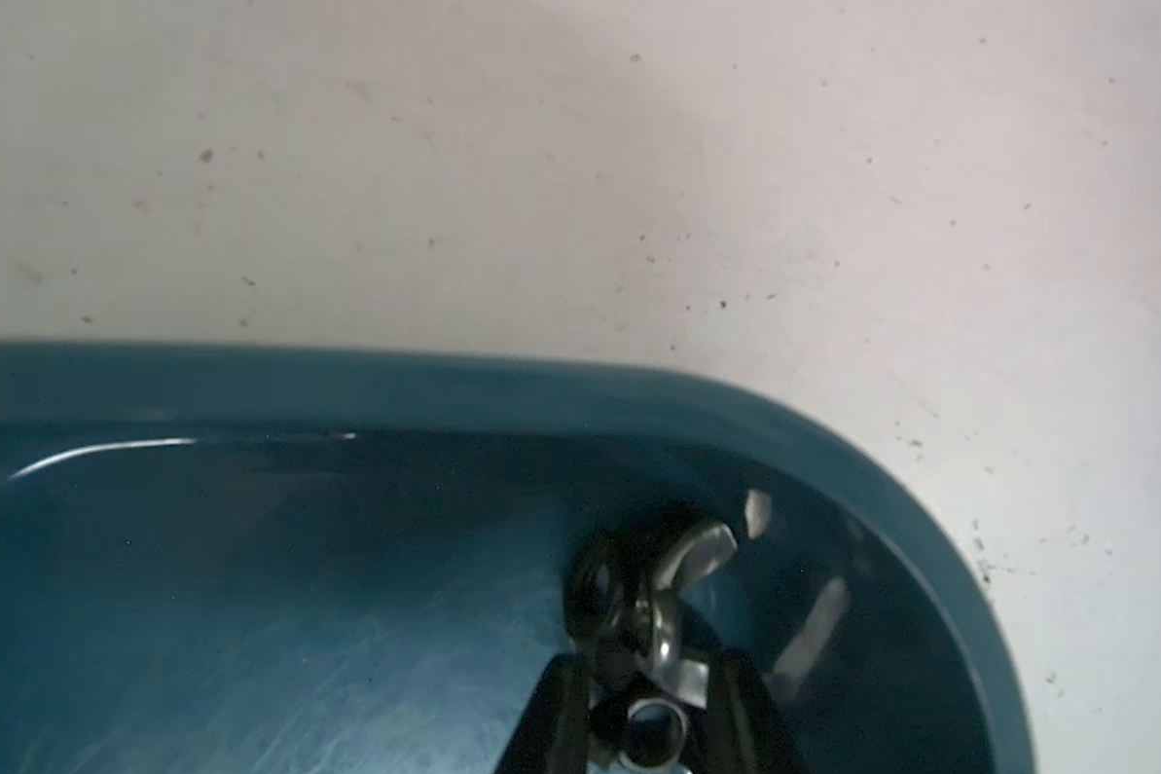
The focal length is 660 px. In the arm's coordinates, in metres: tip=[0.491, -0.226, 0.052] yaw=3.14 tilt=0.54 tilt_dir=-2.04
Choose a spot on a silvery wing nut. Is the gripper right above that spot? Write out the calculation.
Silvery wing nut: pixel (652, 735)
Where the gripper would land: (623, 637)
Gap right in the image ≈ 0.006 m
Gap up in the image ≈ -0.020 m
Image right, in the arm's axes = (cos(yaw), sin(yaw)) = (cos(3.14), sin(3.14)) = (-1.000, 0.002)
Image up, in the arm's axes = (-sin(yaw), cos(yaw)) = (-0.002, -1.000)
Move = gap right × image right + gap up × image up = 0.006 × (-1.000, 0.002) + (-0.020) × (-0.002, -1.000) = (-0.006, 0.020) m
Target = tip + move = (0.491, -0.226) + (-0.006, 0.020) = (0.485, -0.206) m
Distance to move = √((-0.006)² + 0.020²) = 0.021 m
Lined up (within 0.02 m)? 0.021 ≥ 0.02, so no
